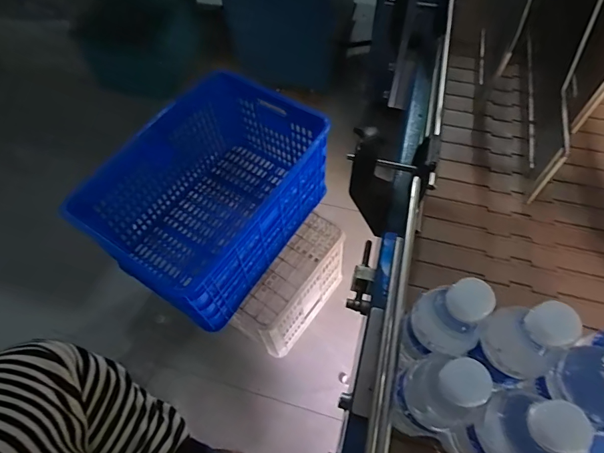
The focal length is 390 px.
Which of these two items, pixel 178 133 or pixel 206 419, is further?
pixel 206 419

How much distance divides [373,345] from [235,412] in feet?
3.471

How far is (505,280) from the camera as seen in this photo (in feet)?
1.731

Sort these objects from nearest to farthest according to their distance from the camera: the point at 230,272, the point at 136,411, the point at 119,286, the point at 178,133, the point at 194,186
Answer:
1. the point at 136,411
2. the point at 230,272
3. the point at 178,133
4. the point at 194,186
5. the point at 119,286

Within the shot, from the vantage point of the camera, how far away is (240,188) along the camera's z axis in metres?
1.299

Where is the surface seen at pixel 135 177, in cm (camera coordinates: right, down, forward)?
(-46.4, -13.7, 109.0)

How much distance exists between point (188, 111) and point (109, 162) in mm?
282

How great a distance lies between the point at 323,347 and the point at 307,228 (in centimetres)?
44.1

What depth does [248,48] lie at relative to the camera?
5.834ft

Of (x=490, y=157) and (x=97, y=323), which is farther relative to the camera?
(x=97, y=323)

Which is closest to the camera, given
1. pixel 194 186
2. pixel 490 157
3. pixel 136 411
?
pixel 136 411

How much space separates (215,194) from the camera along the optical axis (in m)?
1.290

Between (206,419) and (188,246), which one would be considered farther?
(206,419)

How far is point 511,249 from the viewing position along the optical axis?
54.6 cm

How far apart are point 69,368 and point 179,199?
1.003 m

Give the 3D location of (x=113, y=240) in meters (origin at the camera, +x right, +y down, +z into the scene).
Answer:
(-0.537, 0.041, 1.113)

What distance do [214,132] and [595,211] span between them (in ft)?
3.481

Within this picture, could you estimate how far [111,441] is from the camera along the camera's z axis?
0.322 metres

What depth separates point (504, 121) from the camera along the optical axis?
663mm

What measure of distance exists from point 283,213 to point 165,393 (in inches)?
31.51

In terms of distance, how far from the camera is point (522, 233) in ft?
1.822

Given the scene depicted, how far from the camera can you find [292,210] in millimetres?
1113

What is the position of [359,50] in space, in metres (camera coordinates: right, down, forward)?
(0.296, -0.913, 2.025)
